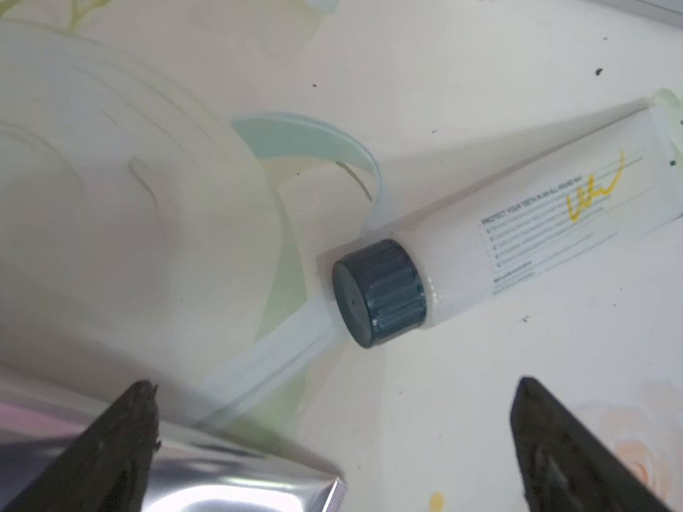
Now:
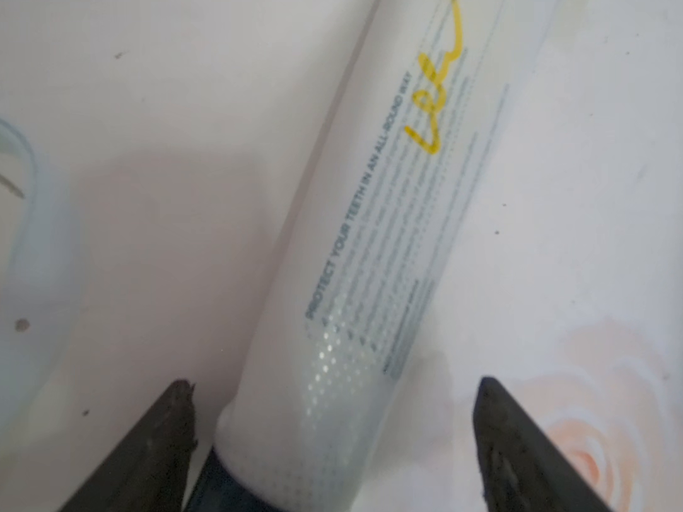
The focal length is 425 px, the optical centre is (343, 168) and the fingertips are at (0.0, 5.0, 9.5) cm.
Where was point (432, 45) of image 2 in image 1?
[598, 177]
